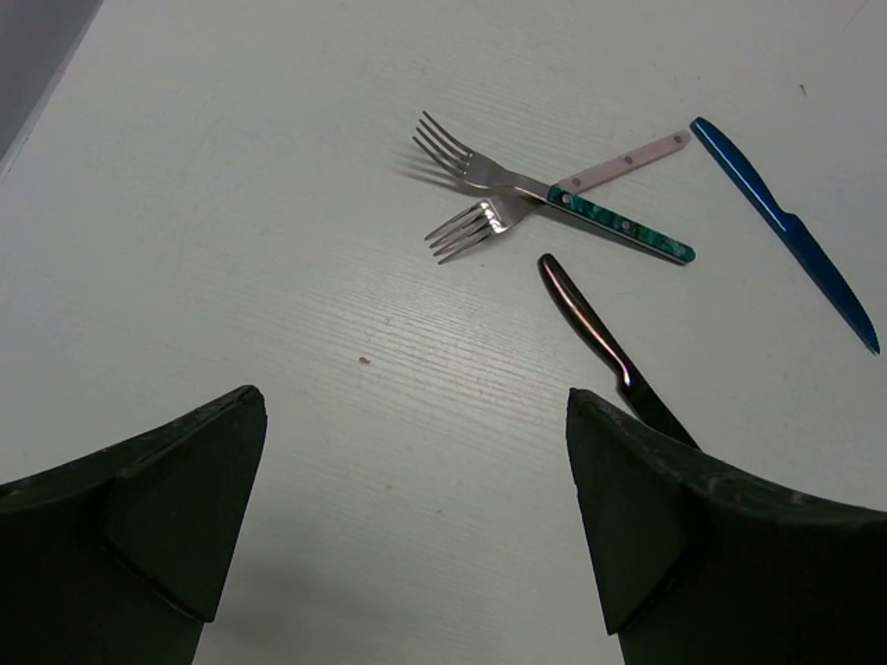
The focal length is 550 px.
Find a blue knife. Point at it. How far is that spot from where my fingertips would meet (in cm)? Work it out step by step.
Where the fingertips would meet: at (413, 399), depth ≈ 14.9 cm
Blue knife: at (783, 222), depth ≈ 39.8 cm
Ahead = object depth - fingertip depth = 39.8 - 14.9 = 24.9 cm
Right of the fingertips ≈ 26.5 cm
Down from the fingertips ≈ -10.2 cm
Straight-line distance = √(ahead² + right² + down²) = √(24.9² + 26.5² + (-10.2)²) = 37.8 cm
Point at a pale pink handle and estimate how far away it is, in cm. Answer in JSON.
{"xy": [660, 148], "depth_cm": 39.3}
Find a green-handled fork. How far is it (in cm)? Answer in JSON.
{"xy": [466, 165], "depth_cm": 37.3}
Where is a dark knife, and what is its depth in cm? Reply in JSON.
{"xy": [647, 408], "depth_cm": 36.1}
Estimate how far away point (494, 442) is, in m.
0.346
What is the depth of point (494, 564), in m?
0.332
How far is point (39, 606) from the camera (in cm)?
6.7
